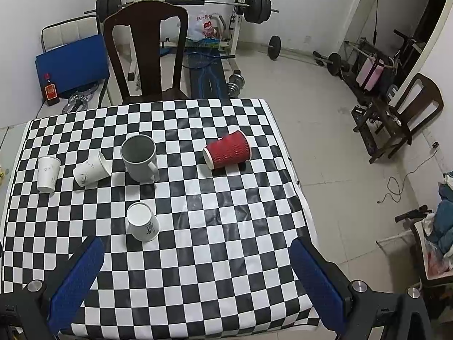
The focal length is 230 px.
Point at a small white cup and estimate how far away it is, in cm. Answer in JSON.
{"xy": [143, 221], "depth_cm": 42.9}
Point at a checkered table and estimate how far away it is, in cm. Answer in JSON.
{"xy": [198, 272], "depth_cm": 46.1}
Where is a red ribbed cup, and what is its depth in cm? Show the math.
Position in the image: (227, 149)
Edge pixels: (204, 158), (248, 144)
Span in pixels = sqrt((248 - 204)^2 + (158 - 144)^2) = 46 px
True span ≈ 11.8 cm
Distance = focal length * true span / span in pixels = 230 * 11.8 / 46 = 59.0 cm
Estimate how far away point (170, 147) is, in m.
0.622
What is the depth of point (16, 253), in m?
0.430
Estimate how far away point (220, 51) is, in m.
1.964
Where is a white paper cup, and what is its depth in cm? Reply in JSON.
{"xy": [47, 173], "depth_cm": 49.8}
